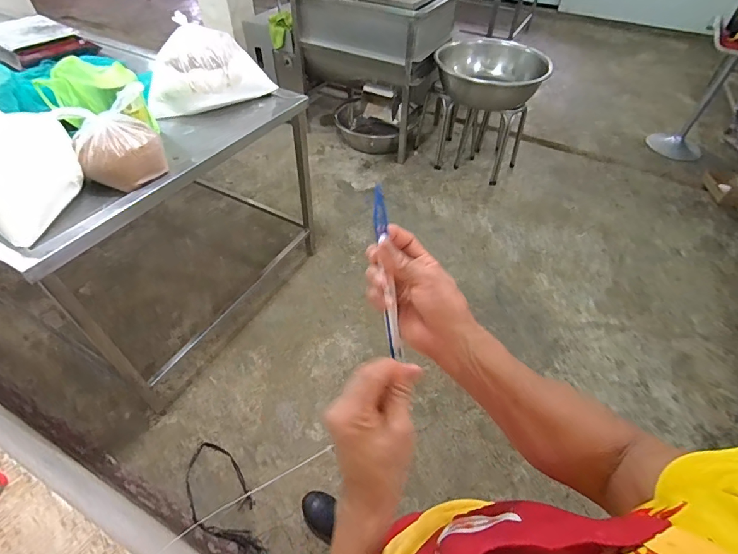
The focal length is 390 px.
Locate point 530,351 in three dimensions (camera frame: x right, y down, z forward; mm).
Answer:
(714, 327, 1733)

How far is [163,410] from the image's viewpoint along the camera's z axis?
1473mm

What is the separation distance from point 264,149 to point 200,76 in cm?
133.3

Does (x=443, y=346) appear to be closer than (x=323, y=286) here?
Yes

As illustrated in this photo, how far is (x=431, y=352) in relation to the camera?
0.40 metres

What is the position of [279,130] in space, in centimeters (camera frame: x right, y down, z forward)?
(-57.5, -94.1, 253.1)

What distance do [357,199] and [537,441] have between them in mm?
2082

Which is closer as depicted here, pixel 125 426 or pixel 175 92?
pixel 175 92

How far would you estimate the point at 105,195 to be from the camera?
42.13 inches

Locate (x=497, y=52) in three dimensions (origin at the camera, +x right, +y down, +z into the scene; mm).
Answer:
(773, -1355, 2367)

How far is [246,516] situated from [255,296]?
0.88m

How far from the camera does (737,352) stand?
1.79 meters

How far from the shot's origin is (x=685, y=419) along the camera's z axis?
1.55 metres

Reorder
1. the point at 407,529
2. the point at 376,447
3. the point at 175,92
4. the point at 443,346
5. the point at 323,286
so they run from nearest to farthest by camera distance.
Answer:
the point at 376,447, the point at 443,346, the point at 407,529, the point at 175,92, the point at 323,286

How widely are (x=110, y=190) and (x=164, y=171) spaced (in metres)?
0.15

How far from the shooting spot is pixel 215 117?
136.8 cm

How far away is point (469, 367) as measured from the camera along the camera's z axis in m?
0.39

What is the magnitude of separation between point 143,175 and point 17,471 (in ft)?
2.38

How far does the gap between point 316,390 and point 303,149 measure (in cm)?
98.6

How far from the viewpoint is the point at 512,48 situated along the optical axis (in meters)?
2.33

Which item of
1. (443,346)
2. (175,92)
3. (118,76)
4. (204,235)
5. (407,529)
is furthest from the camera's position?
(204,235)

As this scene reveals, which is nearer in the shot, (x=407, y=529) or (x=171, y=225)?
(x=407, y=529)

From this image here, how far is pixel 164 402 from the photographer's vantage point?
1.49 m
